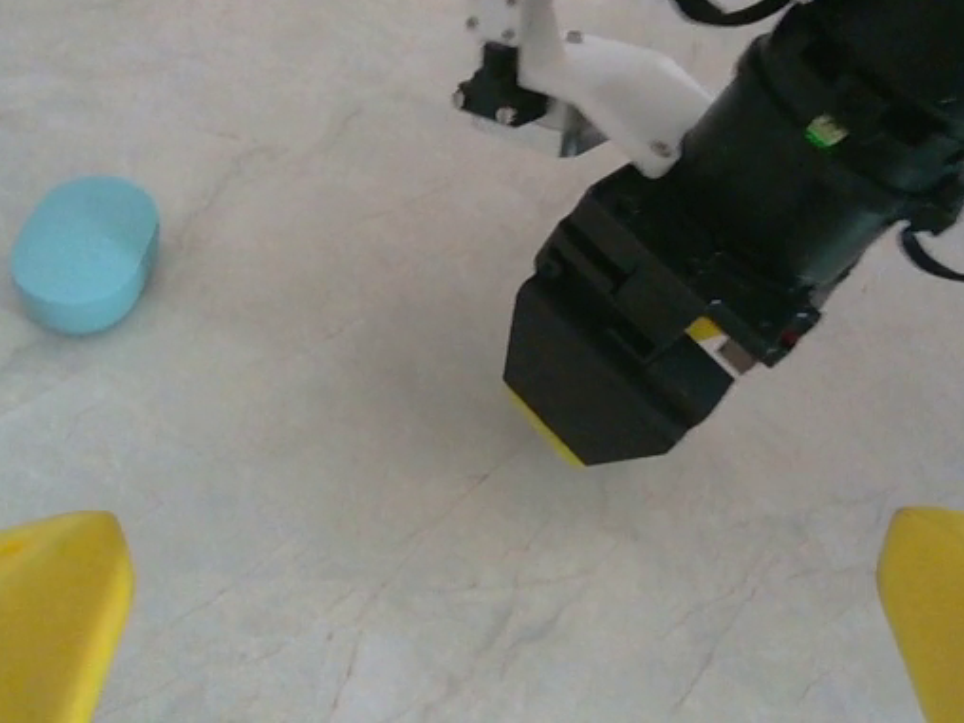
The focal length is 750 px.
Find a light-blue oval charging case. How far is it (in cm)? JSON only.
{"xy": [84, 253], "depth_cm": 25.3}
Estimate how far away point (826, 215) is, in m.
0.18
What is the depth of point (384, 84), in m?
0.40
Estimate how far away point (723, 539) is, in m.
0.29
